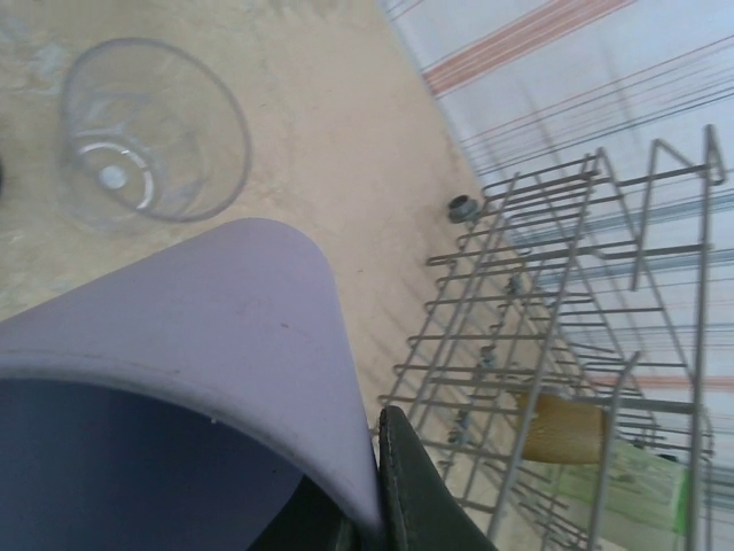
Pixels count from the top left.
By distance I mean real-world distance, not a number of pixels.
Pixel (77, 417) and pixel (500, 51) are 20.7in apart.
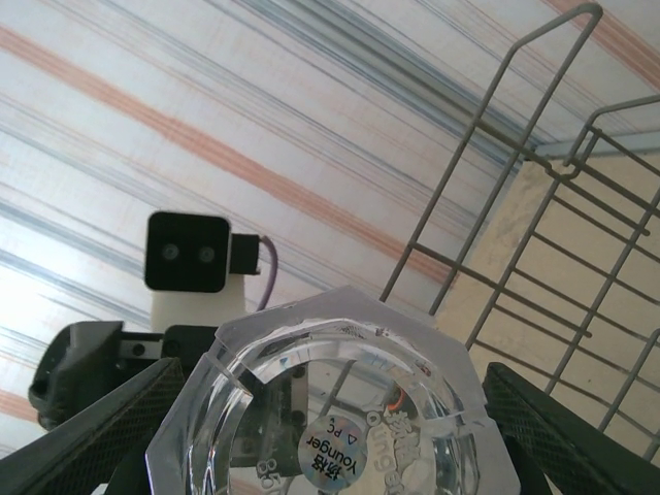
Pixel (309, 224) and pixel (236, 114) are 8.3in apart.
